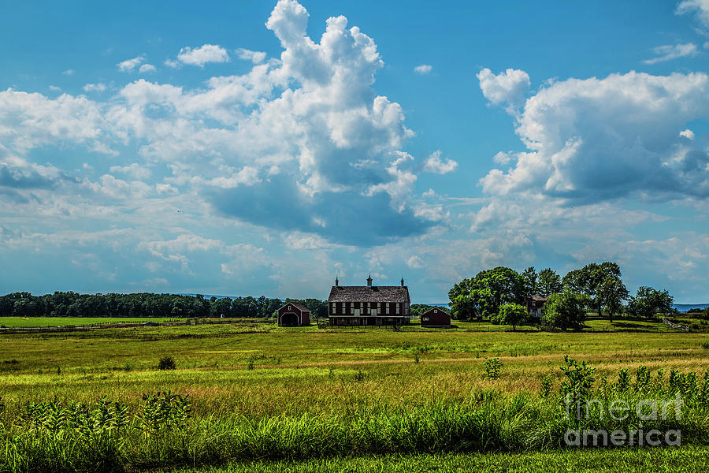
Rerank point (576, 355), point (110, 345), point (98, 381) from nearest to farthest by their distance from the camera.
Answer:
1. point (98, 381)
2. point (576, 355)
3. point (110, 345)

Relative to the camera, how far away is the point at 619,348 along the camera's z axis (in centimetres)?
4616

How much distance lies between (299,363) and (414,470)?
85.6 feet

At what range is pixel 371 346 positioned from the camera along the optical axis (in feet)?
166

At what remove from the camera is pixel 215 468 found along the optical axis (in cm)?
898

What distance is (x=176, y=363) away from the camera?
3472 cm

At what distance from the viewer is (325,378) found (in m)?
23.3

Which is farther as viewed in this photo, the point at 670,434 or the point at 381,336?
the point at 381,336

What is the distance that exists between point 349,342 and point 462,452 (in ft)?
158

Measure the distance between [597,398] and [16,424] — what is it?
51.7 feet

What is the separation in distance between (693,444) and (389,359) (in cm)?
2731

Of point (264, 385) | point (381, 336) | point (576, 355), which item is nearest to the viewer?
point (264, 385)

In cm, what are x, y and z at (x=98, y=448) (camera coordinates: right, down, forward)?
(-532, 442, 929)

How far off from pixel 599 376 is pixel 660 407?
10192 millimetres

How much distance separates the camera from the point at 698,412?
11.2 m

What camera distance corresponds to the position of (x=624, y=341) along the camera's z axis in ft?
183

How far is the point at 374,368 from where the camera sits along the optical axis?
28.8 meters

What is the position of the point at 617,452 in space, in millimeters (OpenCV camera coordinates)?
(5520, 4544, 9383)

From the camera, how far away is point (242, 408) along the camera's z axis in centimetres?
1430

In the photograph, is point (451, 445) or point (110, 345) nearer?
point (451, 445)

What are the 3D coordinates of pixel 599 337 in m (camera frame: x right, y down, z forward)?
(35.40, 14.65, 64.62)

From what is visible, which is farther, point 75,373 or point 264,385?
point 75,373

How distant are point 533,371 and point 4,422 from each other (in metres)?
24.0
